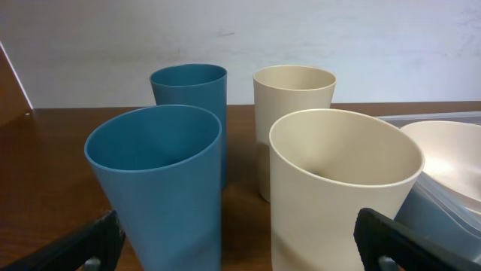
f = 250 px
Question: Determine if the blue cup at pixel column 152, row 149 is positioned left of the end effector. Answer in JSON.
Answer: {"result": true}

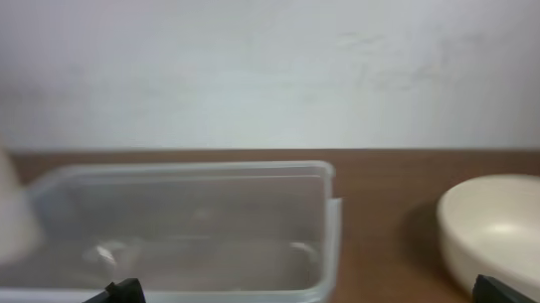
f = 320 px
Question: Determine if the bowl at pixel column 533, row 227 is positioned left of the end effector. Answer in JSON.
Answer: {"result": false}

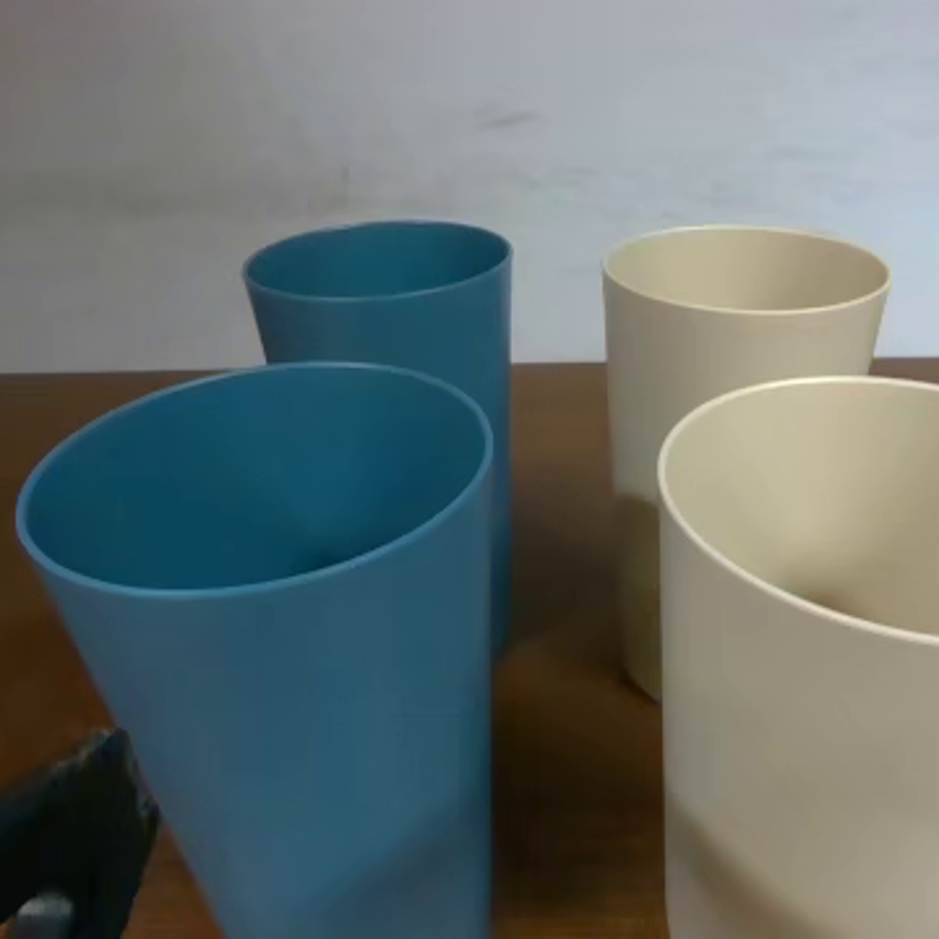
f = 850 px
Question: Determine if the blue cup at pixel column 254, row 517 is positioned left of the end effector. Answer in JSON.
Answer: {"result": true}

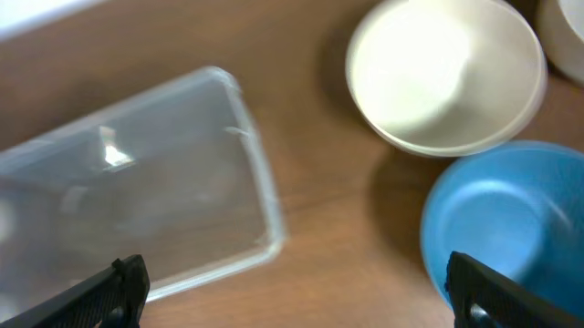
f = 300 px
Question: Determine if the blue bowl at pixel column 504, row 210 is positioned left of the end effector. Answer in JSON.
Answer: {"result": false}

